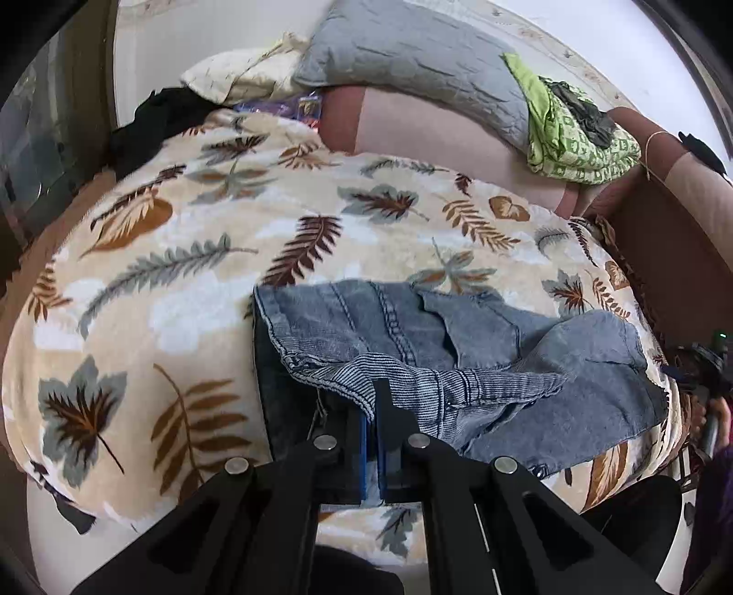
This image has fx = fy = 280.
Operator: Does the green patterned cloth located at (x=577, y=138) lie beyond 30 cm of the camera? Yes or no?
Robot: yes
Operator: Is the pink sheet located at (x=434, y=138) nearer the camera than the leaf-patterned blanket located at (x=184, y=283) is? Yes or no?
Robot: no
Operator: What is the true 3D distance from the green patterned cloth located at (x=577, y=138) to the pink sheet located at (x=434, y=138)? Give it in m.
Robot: 0.379 m
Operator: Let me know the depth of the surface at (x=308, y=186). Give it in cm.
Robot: 43.4 cm
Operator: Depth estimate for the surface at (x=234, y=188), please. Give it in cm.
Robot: 38.2 cm
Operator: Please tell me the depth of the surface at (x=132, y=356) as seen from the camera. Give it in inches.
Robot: 7.9 in
